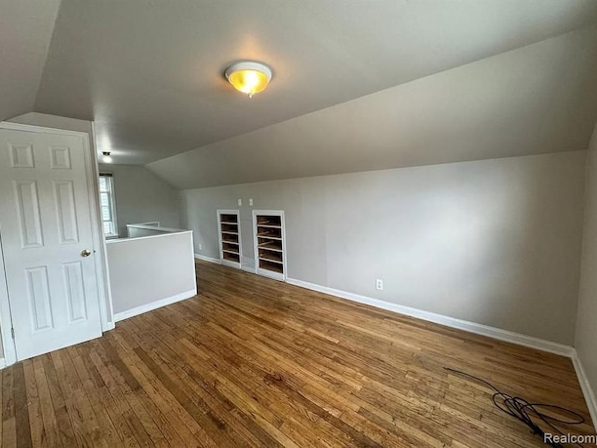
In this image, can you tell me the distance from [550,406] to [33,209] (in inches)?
178

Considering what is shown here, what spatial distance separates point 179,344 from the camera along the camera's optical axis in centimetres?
255

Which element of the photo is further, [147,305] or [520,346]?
[147,305]

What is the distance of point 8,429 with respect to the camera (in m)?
1.62

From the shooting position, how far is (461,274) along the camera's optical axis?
269 centimetres

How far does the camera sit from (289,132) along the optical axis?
3031mm

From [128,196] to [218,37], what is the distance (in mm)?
5824

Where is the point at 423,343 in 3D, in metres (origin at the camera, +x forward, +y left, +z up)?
(2.50, -1.23, -1.17)

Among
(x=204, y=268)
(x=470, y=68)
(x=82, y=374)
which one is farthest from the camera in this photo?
(x=204, y=268)

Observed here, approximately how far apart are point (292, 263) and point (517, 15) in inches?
144

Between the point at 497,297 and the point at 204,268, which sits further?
the point at 204,268

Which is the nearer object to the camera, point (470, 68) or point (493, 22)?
point (493, 22)

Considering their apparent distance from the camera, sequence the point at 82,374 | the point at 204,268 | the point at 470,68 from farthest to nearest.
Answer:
the point at 204,268 > the point at 82,374 > the point at 470,68

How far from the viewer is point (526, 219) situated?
92.1 inches

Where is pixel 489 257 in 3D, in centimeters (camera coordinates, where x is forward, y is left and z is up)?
(253, -188, -33)

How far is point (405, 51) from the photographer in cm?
160

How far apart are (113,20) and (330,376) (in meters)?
2.68

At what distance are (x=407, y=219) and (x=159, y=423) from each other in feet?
9.60

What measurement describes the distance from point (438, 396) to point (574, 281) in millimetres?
1571

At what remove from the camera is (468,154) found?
2480mm

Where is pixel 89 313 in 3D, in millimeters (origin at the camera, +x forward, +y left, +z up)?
(2702, 2287, -979)

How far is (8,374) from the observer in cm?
215

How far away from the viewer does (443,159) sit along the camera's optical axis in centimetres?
265
